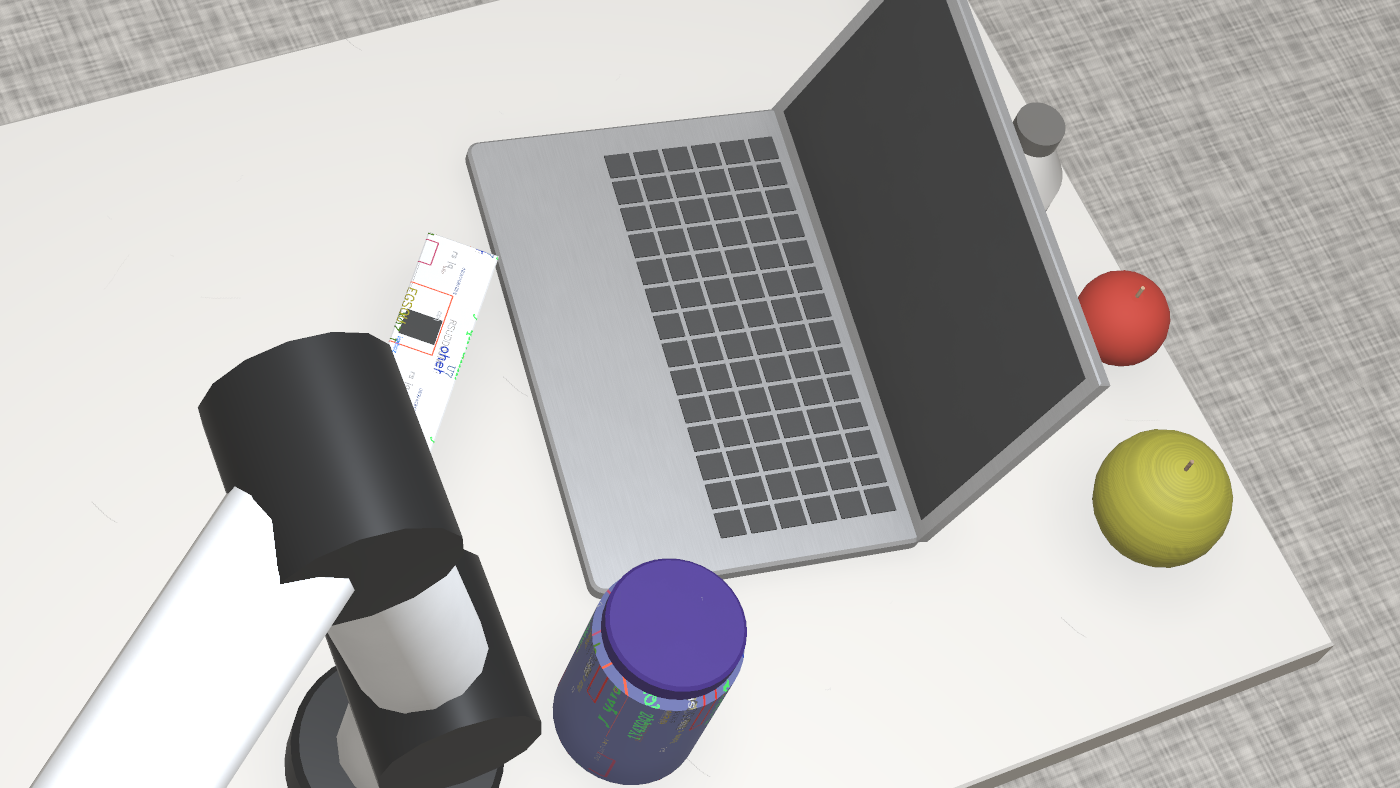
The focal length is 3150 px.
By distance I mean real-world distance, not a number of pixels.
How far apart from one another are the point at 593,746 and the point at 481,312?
0.296 m

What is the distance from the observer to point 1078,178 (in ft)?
10.471

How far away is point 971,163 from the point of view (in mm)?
1811

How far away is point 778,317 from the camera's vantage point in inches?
74.92

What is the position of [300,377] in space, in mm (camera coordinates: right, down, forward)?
(-167, -7, 1318)

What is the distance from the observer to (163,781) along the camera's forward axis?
1.273 metres

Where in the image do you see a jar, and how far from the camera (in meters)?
(650, 671), 1.637 meters

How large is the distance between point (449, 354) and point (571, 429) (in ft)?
0.280

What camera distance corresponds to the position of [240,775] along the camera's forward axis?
1.697 m

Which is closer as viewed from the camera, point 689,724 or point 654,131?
point 689,724

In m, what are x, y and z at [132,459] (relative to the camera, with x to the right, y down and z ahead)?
(-0.319, 0.037, 1.771)

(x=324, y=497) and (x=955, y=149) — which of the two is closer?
(x=324, y=497)

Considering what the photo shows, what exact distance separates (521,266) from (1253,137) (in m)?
1.562

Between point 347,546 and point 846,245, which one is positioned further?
point 846,245

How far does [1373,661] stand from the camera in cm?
300.0

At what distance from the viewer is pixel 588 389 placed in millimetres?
1849

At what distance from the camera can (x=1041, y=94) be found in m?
3.232

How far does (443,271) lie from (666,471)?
0.174 m
